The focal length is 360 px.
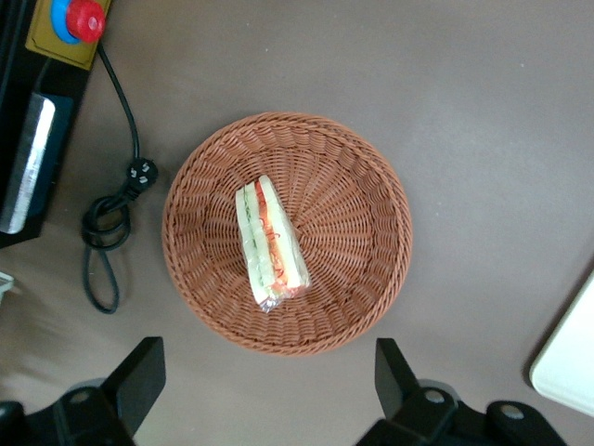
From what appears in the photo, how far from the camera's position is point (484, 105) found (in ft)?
1.411

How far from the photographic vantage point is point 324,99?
0.437 meters

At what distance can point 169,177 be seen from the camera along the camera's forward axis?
18.37 inches

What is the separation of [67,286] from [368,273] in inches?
16.59

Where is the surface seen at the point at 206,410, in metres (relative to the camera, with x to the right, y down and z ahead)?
(-0.141, 0.275, 0.541)

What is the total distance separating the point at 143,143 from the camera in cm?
45.8

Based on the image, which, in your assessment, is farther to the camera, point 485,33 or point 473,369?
point 473,369

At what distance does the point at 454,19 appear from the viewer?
41.2 cm

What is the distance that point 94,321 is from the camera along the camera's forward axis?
517 mm

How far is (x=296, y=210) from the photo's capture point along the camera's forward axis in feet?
1.461

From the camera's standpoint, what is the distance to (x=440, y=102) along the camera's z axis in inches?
16.99

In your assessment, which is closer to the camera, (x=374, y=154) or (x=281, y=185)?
(x=374, y=154)

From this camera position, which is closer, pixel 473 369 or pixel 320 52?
pixel 320 52

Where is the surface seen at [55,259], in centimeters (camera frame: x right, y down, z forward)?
(-34.1, 4.4, 49.9)

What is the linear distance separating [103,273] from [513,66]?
0.588 meters

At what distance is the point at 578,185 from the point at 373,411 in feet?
1.342

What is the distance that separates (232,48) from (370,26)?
0.542 feet

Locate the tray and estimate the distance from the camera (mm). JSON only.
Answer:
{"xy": [568, 358], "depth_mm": 489}
